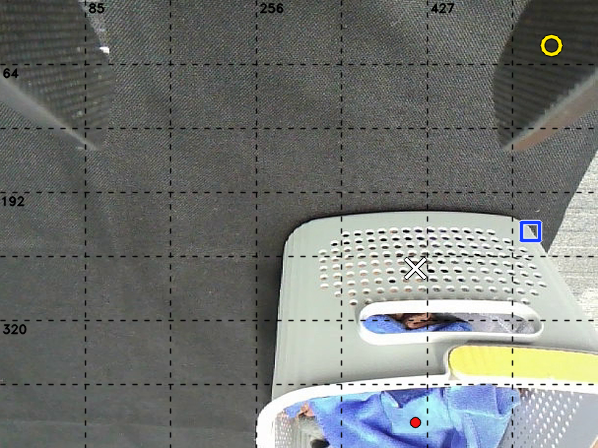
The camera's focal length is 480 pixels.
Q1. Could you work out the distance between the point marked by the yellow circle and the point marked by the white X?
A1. 11.2 in.

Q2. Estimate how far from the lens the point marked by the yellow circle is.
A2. 3.8 in.

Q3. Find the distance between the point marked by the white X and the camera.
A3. 14.6 in.

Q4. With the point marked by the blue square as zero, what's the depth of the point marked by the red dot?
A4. 4.3 in.

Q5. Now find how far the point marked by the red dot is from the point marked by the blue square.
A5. 9.8 in.

